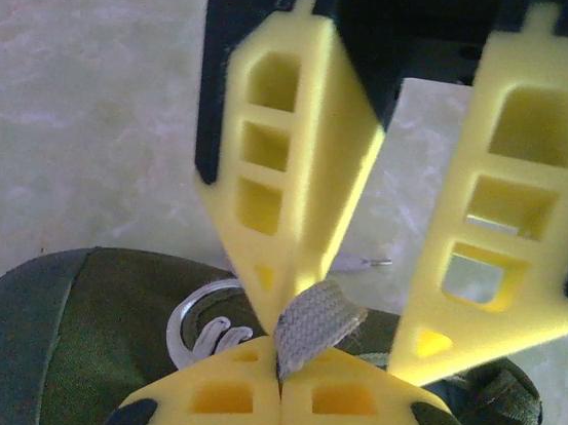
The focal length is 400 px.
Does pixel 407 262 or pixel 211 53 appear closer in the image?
pixel 211 53

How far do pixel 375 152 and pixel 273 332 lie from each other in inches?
2.30

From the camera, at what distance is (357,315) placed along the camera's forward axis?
7.9 centimetres

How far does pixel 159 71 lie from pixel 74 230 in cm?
14.0

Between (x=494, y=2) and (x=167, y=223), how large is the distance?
8.27 inches

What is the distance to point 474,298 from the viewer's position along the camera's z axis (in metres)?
0.28

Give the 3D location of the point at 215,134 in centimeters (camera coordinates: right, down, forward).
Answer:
(-1.4, -1.6, 8.1)

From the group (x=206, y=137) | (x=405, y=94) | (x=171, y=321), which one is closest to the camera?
(x=206, y=137)

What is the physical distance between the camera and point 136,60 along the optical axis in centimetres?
30.1

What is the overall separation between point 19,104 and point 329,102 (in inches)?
10.51

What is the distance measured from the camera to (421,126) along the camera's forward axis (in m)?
0.34

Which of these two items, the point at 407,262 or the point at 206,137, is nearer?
the point at 206,137

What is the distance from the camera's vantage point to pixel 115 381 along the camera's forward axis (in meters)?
0.17

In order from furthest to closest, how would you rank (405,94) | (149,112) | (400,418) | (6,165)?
(405,94) → (149,112) → (6,165) → (400,418)

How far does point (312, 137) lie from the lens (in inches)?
2.85

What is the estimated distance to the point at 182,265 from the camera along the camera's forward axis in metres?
0.20

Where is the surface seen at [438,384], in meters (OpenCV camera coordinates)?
(0.079, 0.088, 0.208)

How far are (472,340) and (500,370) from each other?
0.523ft

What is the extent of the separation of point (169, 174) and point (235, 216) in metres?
0.20

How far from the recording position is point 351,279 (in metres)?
0.26

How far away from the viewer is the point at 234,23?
0.248 ft

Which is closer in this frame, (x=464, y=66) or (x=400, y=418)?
(x=400, y=418)

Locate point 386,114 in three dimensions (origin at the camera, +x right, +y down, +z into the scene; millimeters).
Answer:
(29, -28, 114)
